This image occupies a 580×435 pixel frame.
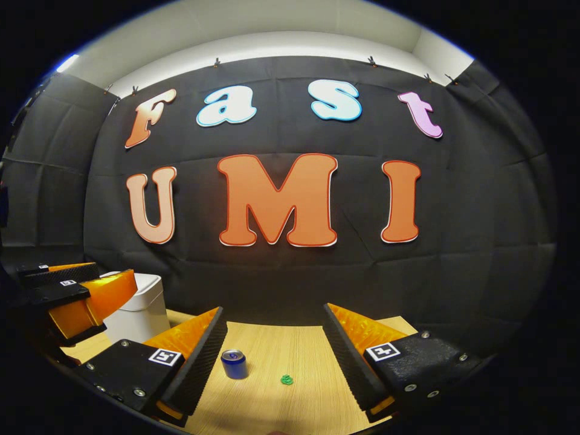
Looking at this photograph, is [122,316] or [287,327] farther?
[287,327]

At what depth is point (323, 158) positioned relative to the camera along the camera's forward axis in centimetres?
58.5

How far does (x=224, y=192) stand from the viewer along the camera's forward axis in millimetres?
611

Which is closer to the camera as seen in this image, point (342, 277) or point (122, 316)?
point (122, 316)

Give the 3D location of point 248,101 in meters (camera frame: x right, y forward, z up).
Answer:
(-0.145, 0.613, 0.511)

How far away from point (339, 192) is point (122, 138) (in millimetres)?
1031

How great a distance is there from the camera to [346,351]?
8.2 centimetres

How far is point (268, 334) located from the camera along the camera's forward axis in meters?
0.60

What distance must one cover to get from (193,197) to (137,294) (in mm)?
416

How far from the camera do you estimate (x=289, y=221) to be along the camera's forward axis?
1.985 ft

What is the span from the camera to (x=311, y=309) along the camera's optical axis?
641 millimetres

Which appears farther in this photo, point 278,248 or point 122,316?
point 278,248

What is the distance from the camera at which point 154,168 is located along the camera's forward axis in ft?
2.01

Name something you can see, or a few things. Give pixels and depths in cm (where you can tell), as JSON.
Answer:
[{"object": "bin", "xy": [141, 314], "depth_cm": 32.4}, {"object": "small green crumpled paper", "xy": [287, 379]}, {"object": "light wooden desk", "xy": [267, 405]}, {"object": "can", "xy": [234, 364], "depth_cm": 31.5}]

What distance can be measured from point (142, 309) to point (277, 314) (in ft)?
1.57

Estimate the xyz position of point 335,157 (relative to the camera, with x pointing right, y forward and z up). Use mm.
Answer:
(148, 589, 216)

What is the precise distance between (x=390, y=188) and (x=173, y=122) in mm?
881

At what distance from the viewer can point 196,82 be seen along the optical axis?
1.997ft
